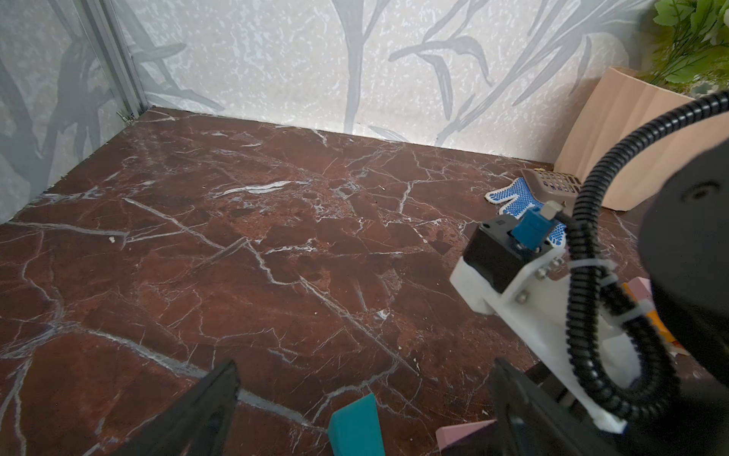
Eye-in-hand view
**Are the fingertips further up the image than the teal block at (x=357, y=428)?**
Yes.

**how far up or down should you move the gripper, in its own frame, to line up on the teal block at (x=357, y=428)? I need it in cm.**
You'd move 9cm down.

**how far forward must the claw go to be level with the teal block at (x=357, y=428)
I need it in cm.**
Still 3cm.

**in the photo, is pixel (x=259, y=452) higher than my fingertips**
No.

